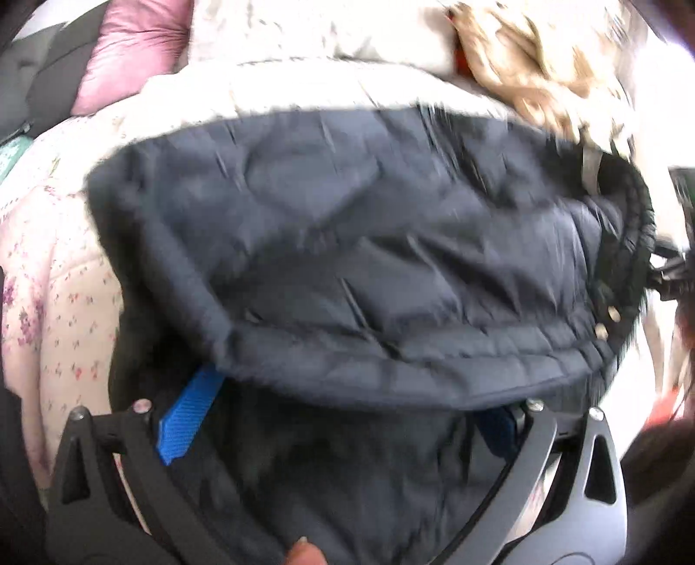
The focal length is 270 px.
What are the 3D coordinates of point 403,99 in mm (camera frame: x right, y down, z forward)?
(119, -335, 410)

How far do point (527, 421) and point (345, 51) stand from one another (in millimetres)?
841

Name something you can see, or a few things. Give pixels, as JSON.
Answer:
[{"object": "floral sheet", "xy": [65, 304]}]

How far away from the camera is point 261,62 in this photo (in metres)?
0.506

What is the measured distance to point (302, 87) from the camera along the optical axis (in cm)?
37.6

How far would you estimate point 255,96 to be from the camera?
0.335 metres

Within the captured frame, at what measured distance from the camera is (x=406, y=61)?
0.593m

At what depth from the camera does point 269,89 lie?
35.1 cm

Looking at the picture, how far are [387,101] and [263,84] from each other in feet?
0.718

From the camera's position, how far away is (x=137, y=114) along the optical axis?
0.812 feet

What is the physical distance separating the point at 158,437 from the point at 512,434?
0.097 metres

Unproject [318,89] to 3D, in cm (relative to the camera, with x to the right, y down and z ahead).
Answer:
(-3.7, -33.0, 38.0)

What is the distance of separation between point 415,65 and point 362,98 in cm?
44.9

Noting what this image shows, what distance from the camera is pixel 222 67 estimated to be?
17.86 inches

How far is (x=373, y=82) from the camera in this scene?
44.2 cm
